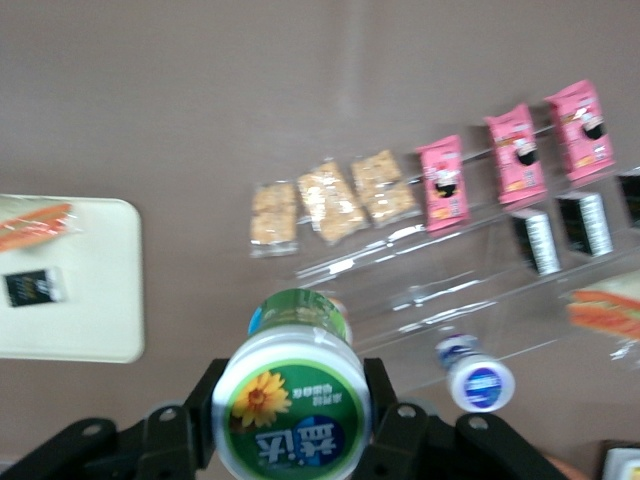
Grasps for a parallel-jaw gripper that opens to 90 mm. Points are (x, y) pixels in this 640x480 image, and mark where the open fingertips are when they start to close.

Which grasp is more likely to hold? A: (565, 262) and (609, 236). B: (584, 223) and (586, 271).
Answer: A

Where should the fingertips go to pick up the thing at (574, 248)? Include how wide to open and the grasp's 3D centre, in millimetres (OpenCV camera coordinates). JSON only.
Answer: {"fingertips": [[550, 229], [611, 219]], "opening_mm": 76, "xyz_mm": [321, -20, 477]}

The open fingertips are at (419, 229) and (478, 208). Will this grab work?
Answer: No

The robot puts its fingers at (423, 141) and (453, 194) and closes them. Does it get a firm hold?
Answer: No

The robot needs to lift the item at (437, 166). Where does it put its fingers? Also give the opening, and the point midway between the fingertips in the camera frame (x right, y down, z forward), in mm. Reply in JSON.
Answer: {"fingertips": [[410, 193], [466, 175]], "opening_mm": 83, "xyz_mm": [163, -81, 550]}

